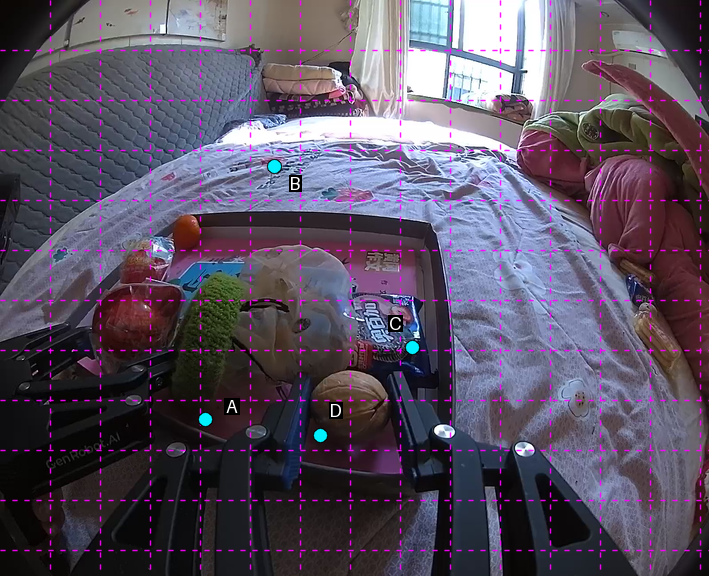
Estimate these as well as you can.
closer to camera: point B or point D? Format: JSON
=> {"answer": "point D"}
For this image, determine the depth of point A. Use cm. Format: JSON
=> {"answer_cm": 13}
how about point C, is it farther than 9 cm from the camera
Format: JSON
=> {"answer": true}
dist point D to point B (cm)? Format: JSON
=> {"answer_cm": 48}
